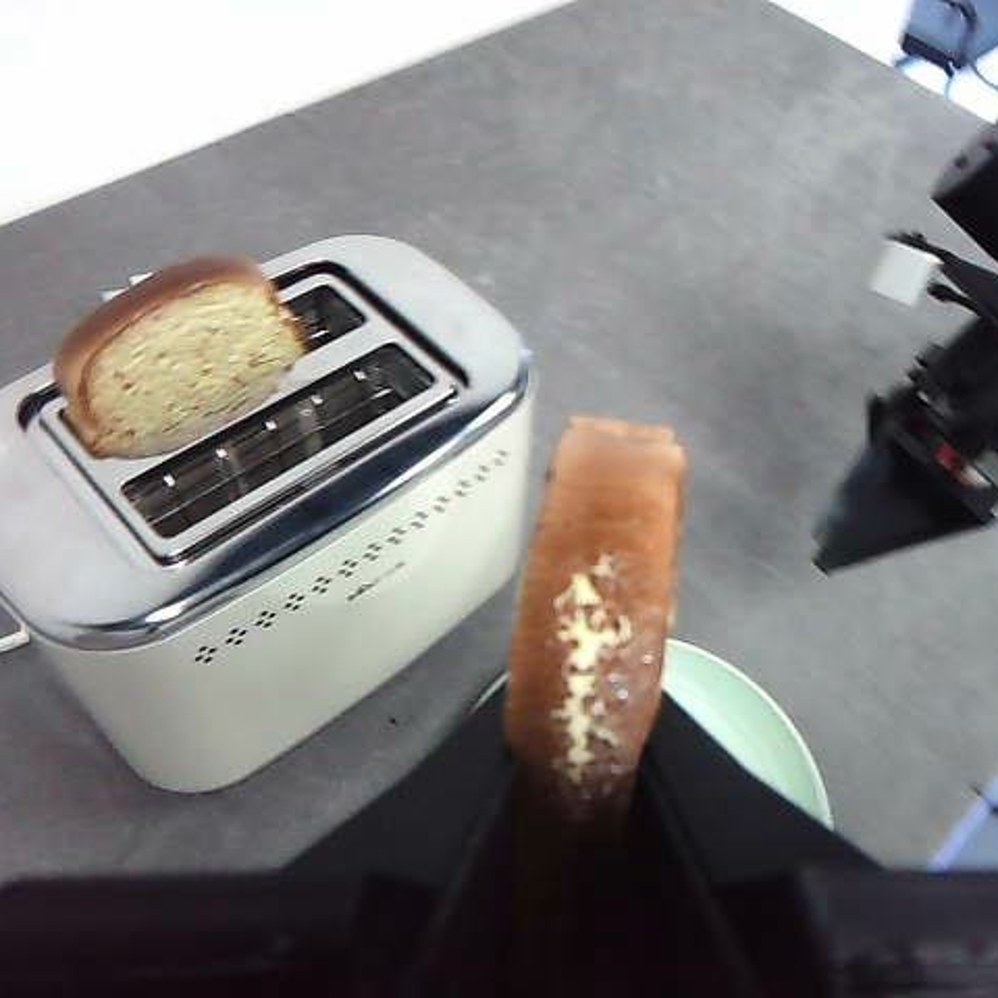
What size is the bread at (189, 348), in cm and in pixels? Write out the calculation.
Actual span ≈ 9.7 cm
Endpoints: (69, 419), (275, 298)
Span in the image = √((275 − 69)² + (419 − 298)²) = 239 px
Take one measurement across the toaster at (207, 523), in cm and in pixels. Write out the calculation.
Actual span ≈ 24.4 cm
Endpoints: (36, 644), (501, 318)
Span in the image = √((501 − 36)² + (644 − 318)²) = 568 px
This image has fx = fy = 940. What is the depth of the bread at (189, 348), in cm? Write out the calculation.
Distance from the camera = focal length × actual span / span in the image = 940 × 9.7 / 239 = 38.2 cm
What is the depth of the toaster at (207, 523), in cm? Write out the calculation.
Distance from the camera = focal length × actual span / span in the image = 940 × 24.4 / 568 = 40.4 cm
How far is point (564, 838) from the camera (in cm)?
9.7
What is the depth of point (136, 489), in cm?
39.4
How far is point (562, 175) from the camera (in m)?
0.848
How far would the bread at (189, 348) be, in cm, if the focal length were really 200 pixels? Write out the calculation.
Distance from the camera = focal length × actual span / span in the image = 200 × 9.7 / 239 = 8.1 cm
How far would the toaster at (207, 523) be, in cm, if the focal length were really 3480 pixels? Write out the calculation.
Distance from the camera = focal length × actual span / span in the image = 3480 × 24.4 / 568 = 149.5 cm
